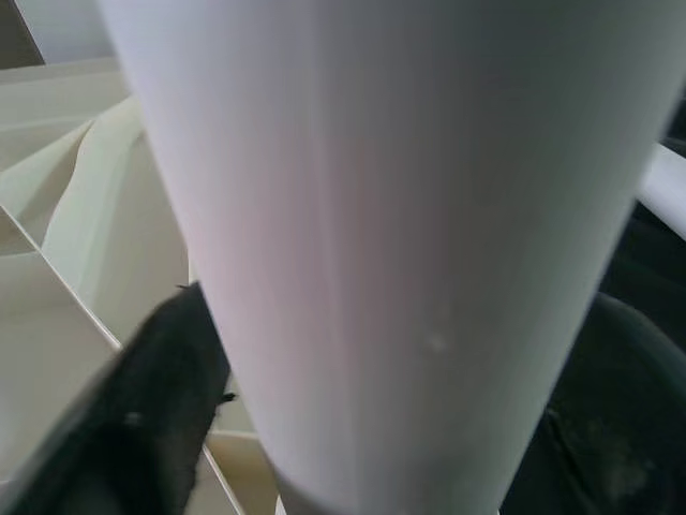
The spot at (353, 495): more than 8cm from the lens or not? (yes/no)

No.

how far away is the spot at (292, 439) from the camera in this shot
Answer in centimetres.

6.4cm.

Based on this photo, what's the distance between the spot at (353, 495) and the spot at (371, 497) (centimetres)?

0.3cm.

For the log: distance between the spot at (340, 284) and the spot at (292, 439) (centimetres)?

2.7cm.

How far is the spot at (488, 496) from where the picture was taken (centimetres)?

7.1cm.

